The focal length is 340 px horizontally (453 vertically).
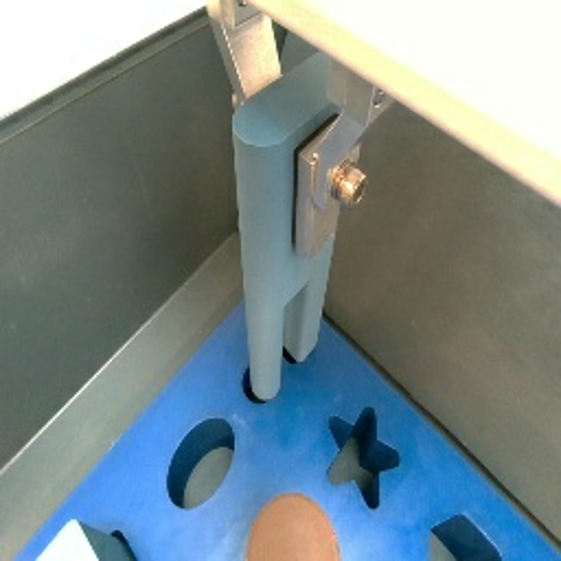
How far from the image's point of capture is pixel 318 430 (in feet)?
0.711

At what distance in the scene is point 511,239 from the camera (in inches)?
9.26

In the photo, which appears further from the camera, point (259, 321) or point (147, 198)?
point (147, 198)

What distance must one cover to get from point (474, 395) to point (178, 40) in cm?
29.3

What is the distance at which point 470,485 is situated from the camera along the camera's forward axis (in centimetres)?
20.4

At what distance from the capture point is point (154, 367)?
28.4 centimetres

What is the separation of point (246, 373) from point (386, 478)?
10.1 centimetres

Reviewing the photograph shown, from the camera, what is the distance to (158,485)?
0.199m

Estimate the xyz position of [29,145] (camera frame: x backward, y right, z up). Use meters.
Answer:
(-0.204, -0.147, 0.061)

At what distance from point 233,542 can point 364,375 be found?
0.372ft

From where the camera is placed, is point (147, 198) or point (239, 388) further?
point (147, 198)

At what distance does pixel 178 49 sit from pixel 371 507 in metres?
0.269

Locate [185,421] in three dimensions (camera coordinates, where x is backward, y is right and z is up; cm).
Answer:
(-21.6, -5.6, -6.7)

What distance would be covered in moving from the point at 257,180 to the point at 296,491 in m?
0.147

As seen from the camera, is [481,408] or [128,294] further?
[128,294]

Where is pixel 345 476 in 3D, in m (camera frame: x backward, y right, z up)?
(-0.249, 0.052, -0.108)

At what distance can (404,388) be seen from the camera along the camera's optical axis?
28.1 cm

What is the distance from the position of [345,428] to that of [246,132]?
6.62 inches

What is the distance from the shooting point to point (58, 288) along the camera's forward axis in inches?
9.47

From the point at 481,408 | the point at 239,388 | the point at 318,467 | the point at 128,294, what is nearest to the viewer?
the point at 318,467

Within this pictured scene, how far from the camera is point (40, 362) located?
0.246 m

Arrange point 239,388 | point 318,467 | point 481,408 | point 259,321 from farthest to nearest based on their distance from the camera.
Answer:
point 481,408 → point 239,388 → point 318,467 → point 259,321

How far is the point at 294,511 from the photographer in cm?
15.0
